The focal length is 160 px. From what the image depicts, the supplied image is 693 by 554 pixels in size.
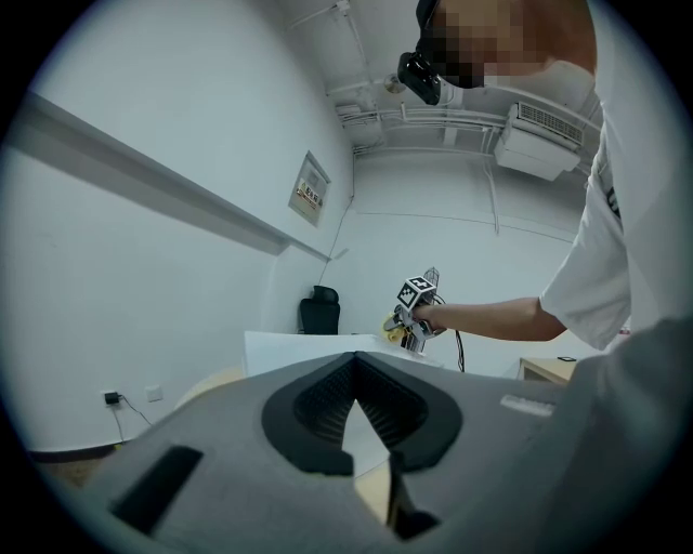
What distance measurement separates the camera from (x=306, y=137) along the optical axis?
1.115 metres

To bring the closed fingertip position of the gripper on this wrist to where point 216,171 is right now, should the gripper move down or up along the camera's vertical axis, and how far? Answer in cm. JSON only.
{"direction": "up", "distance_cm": 57.0}

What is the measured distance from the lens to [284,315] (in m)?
1.320

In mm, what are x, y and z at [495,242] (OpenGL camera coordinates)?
(1558, 351, -1416)

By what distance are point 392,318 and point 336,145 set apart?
1.904 metres

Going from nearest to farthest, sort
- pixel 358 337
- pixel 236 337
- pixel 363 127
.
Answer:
pixel 358 337, pixel 236 337, pixel 363 127

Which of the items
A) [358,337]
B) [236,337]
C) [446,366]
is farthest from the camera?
[446,366]

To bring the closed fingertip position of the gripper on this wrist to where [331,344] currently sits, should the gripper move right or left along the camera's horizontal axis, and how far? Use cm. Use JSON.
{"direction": "left", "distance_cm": 6.1}

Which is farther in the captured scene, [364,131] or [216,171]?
[364,131]

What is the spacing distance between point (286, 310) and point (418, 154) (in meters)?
2.434

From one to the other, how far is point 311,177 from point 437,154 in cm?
169.9

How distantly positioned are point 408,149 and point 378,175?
556 mm

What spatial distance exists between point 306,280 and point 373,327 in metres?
0.839

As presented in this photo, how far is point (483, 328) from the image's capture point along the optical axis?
0.942ft

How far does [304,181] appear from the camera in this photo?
4.171 feet

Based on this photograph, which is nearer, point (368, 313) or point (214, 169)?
point (214, 169)

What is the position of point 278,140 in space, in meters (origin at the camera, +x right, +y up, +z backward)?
(-0.495, 0.930, -0.882)

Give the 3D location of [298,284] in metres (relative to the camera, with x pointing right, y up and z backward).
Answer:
(-0.477, -0.079, -1.444)

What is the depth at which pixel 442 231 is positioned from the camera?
1.609 meters

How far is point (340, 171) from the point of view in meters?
1.723

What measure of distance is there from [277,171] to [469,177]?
2.093 m

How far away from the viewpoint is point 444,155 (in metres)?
1.681

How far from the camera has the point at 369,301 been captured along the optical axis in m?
1.737

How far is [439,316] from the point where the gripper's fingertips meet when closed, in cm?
35.2

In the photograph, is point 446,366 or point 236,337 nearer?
point 236,337

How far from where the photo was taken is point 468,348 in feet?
4.394

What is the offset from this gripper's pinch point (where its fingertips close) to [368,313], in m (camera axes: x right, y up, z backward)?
(0.182, -0.355, -1.613)
